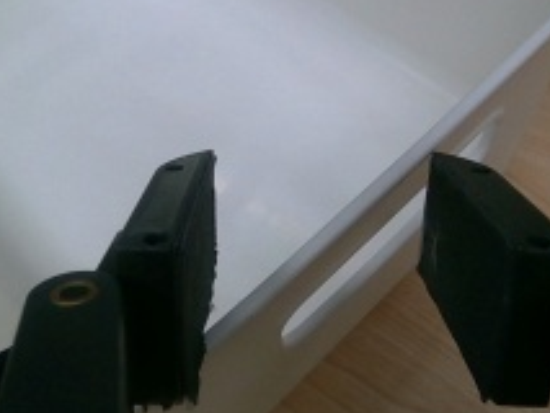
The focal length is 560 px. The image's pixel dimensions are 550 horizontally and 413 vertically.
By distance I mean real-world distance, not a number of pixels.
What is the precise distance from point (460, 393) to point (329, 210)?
0.074m

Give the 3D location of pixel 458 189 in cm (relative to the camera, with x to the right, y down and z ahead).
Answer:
(2.8, -0.3, 8.6)

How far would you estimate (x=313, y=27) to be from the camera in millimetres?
253

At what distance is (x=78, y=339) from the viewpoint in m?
0.061

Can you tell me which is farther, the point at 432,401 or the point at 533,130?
the point at 533,130

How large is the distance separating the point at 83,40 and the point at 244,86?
89 mm

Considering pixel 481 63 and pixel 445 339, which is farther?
pixel 481 63

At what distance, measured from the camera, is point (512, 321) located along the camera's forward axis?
0.238 feet

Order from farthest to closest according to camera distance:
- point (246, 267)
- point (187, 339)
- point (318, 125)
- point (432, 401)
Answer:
point (318, 125) > point (246, 267) > point (432, 401) > point (187, 339)

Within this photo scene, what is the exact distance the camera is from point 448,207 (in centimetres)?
9.0

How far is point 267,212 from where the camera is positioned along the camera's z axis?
20.8 cm

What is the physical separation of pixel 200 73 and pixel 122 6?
0.218 ft

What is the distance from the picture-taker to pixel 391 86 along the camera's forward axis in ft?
0.756

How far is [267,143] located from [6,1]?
0.568ft

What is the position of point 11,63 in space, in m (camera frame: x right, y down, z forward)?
(-0.127, -0.069, 0.263)

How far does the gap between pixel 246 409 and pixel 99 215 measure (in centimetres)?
10.7

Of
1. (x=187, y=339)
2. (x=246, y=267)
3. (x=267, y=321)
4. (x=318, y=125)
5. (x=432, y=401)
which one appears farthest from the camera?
(x=318, y=125)

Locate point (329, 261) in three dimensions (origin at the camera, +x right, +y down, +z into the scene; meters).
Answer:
(0.010, 0.010, 0.101)

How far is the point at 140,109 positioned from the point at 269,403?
13.7 cm

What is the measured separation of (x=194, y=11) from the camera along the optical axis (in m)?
0.268

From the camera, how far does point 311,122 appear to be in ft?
0.740

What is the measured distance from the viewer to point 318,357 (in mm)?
174

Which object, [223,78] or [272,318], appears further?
[223,78]
